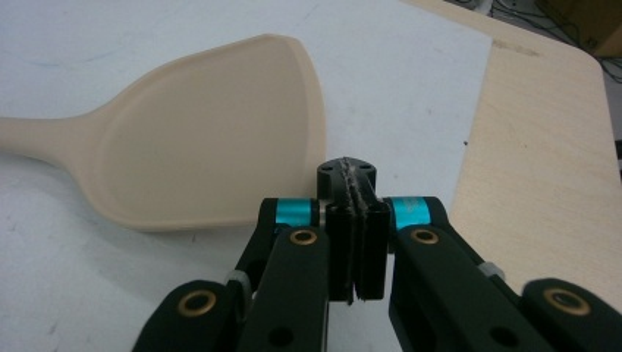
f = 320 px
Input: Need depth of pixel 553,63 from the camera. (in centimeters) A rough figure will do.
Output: around 25 centimeters
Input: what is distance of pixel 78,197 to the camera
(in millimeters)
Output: around 122 millimeters
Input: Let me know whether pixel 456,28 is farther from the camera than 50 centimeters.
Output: nope
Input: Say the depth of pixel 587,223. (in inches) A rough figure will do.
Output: around 6 inches
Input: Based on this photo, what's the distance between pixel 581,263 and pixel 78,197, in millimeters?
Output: around 216 millimeters
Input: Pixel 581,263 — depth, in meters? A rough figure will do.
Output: around 0.14 meters
